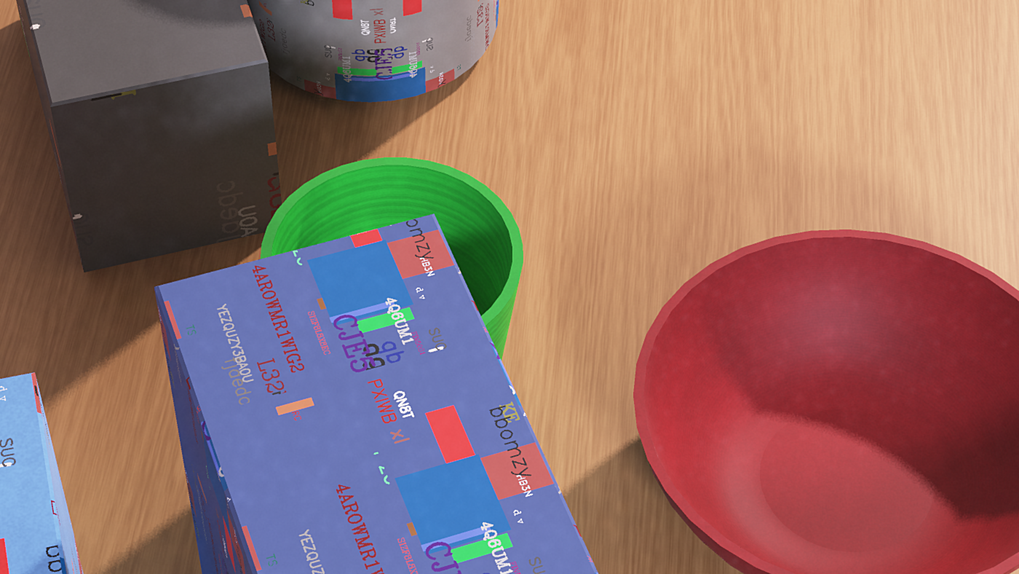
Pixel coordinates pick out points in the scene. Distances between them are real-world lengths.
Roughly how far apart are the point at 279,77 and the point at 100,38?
0.358 feet

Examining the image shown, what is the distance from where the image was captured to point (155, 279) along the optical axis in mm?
734

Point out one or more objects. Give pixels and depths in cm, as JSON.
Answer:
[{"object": "bowl", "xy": [839, 407], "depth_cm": 69.9}]

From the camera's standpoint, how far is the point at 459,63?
0.782 m

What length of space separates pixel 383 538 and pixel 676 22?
429mm

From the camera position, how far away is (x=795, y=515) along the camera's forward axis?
2.210ft

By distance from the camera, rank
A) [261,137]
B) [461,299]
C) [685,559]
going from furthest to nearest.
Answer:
[261,137] > [685,559] > [461,299]

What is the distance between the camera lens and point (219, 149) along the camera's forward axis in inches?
27.99

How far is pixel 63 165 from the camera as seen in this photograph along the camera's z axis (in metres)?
0.696

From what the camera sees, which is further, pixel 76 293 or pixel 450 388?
pixel 76 293

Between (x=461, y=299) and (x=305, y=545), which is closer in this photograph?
(x=305, y=545)

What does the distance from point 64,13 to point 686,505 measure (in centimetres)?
24.6

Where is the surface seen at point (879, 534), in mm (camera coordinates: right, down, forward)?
(109, 73, 670)

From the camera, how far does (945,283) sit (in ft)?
2.273

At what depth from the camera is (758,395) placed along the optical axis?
0.699 meters

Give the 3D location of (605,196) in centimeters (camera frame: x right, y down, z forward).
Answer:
(3.2, -3.0, 75.9)

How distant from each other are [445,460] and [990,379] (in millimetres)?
304

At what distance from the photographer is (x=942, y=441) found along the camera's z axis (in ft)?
2.267
